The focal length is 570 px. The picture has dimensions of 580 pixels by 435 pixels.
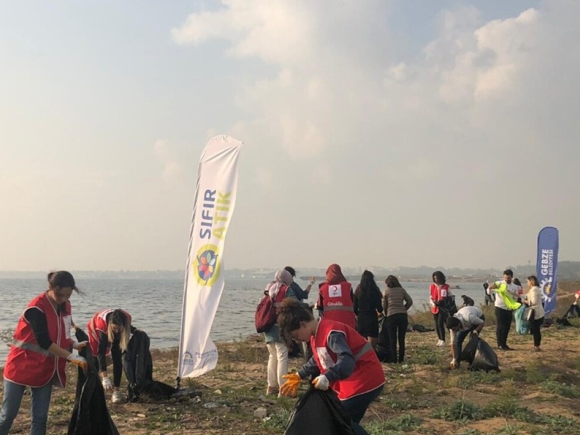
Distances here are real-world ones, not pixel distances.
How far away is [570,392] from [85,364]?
23.0 feet

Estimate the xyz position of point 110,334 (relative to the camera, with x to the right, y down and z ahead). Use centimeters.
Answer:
(-243, 159, 772)

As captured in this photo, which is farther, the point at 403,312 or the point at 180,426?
the point at 403,312

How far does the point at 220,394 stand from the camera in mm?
8620

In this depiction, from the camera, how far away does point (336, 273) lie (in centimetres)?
879

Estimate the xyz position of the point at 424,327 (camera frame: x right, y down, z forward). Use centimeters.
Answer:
(473, 389, 2019)

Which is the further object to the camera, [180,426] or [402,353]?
[402,353]

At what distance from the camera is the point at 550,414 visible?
7.16m

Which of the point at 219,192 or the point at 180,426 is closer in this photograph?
the point at 180,426

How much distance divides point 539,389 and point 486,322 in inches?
499

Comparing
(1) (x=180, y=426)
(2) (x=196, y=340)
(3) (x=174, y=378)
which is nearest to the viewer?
(1) (x=180, y=426)

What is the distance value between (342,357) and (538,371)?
24.2 feet

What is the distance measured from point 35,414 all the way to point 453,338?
7.69 metres

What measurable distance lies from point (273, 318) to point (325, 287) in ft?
3.92

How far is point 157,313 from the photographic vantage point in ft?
115

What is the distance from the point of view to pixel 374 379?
4.37 m

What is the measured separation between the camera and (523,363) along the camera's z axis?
11348mm

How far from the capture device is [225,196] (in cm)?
885

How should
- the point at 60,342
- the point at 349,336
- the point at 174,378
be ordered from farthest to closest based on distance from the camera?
the point at 174,378 > the point at 60,342 > the point at 349,336

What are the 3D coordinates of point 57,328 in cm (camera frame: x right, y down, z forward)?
(-204, 98, 501)

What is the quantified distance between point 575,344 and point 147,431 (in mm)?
11689

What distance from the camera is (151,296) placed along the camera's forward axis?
6434 centimetres

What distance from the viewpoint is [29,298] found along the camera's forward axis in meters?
61.5
